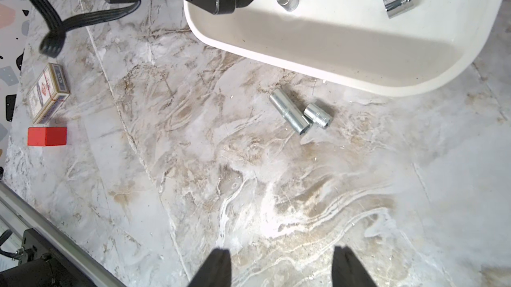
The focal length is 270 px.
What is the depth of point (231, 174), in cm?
30.4
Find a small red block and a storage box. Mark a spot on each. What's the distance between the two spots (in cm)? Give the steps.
Small red block: at (43, 135), depth ≈ 43.3 cm
Storage box: at (49, 93), depth ≈ 44.8 cm
Difference across the image ≈ 6.3 cm
Depth difference = 44.8 − 43.3 = 1.5 cm
Straight-line distance = √(difference across the image² + depth difference²) = √(6.3² + 1.5²) = 6.5 cm
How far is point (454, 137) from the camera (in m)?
0.21
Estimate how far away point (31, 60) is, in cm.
52.2
